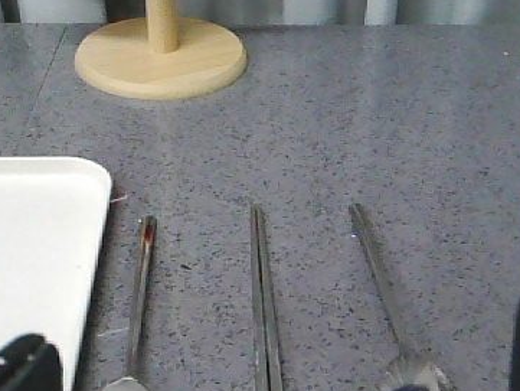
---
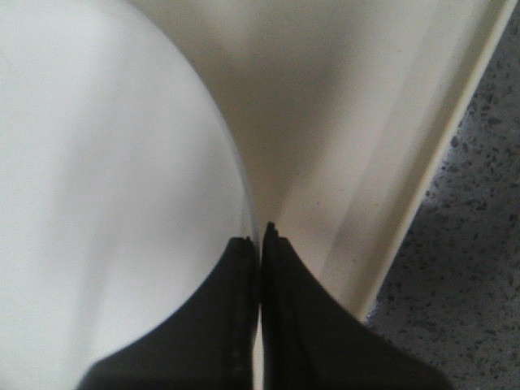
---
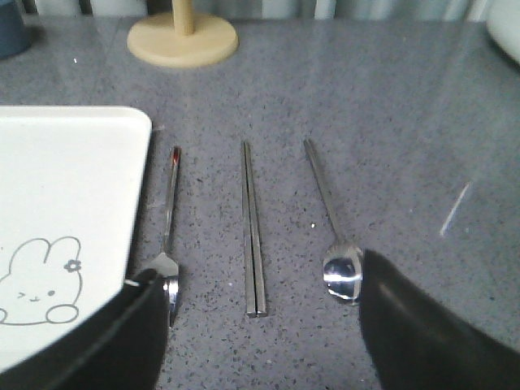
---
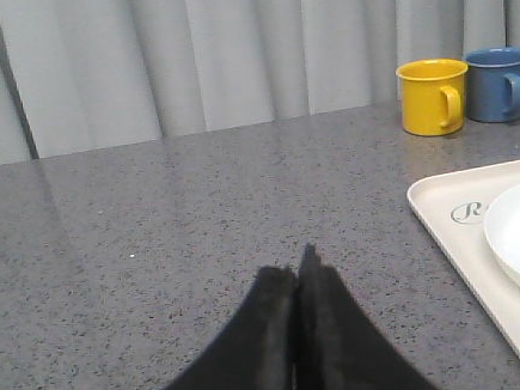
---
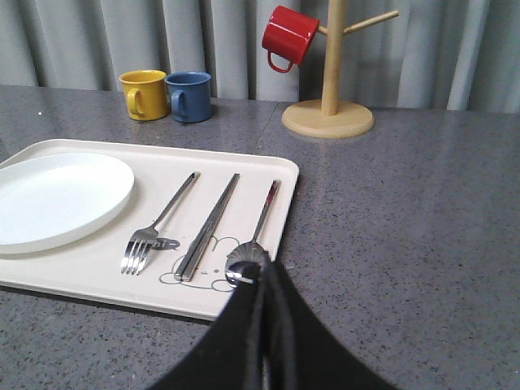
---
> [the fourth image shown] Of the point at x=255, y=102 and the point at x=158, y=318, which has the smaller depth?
the point at x=158, y=318
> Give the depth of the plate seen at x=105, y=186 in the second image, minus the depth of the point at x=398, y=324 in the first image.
-0.217 metres
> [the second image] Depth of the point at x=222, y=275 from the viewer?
0.096 metres
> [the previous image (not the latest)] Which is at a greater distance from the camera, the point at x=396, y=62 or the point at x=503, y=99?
the point at x=396, y=62
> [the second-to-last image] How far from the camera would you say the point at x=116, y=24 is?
0.691 metres
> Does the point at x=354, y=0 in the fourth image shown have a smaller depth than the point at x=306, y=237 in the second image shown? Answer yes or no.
no
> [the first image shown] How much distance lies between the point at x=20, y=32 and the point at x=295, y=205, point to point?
0.363 metres
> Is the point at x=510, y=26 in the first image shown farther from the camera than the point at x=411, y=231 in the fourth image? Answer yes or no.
yes
